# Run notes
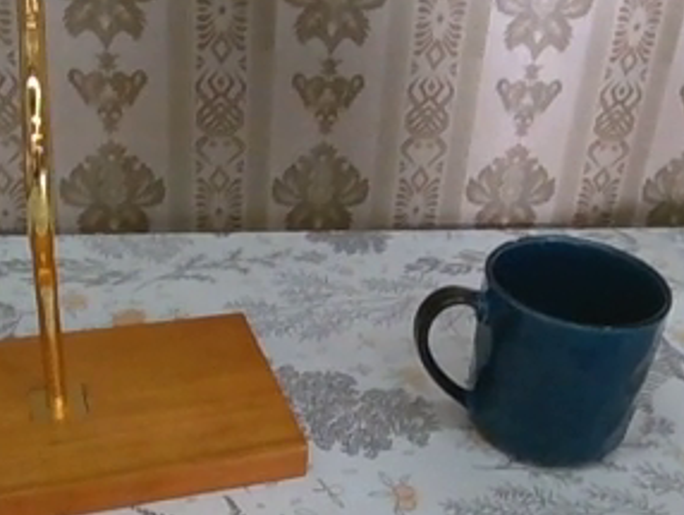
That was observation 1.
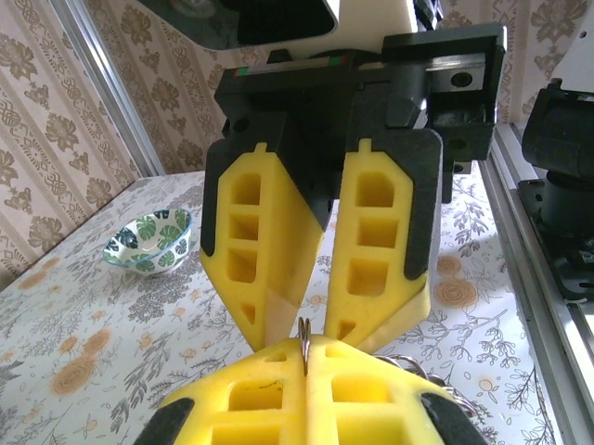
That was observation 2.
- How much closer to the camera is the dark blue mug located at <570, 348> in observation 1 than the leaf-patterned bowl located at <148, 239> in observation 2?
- 4.6 inches
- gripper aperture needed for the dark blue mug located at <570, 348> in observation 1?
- around 4.3 inches
